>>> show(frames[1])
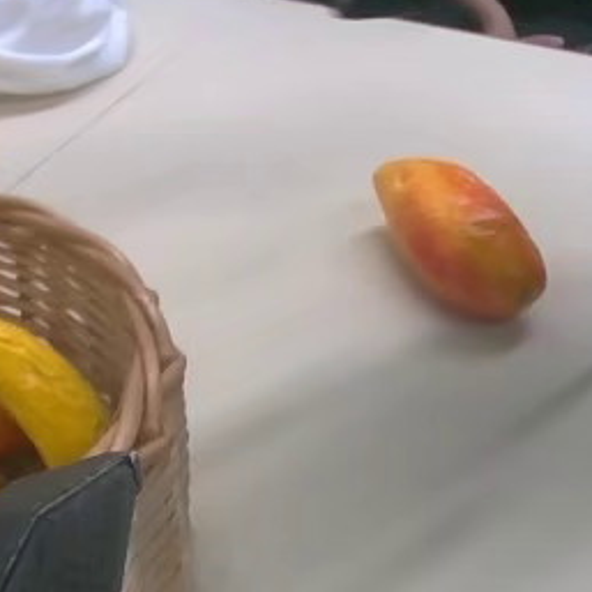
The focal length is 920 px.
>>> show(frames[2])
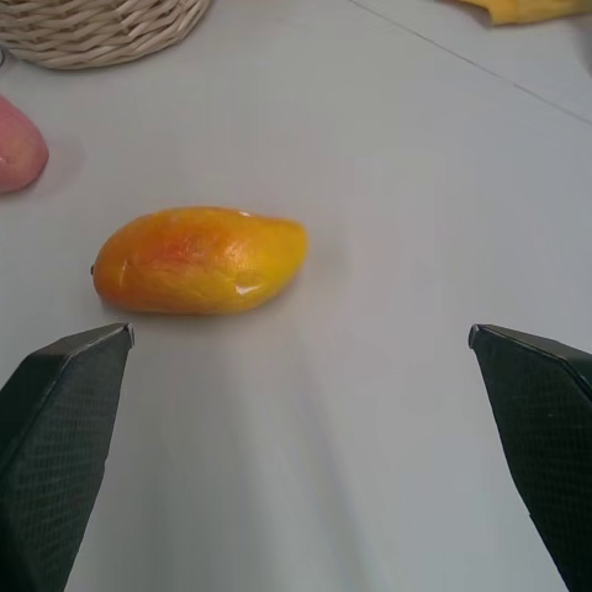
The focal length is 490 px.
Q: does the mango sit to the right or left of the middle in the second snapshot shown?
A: left
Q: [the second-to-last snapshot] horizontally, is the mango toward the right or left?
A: right
